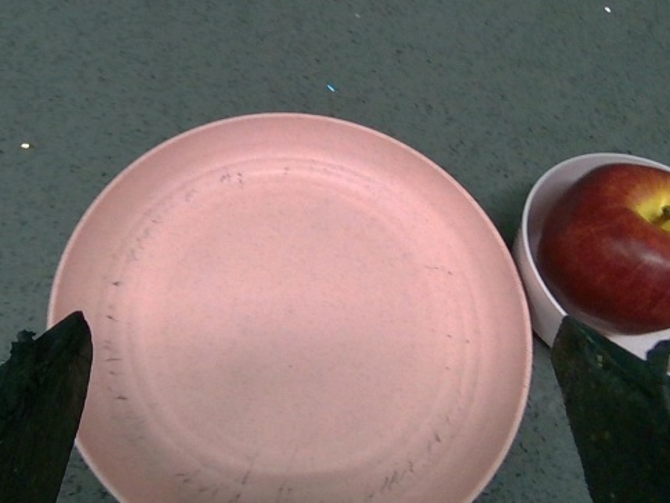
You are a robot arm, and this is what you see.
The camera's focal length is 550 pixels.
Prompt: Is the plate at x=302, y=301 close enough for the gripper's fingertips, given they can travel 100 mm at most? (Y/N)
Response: N

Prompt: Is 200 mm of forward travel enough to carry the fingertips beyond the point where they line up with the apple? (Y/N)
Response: Y

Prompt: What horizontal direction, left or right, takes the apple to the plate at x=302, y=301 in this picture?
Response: Left

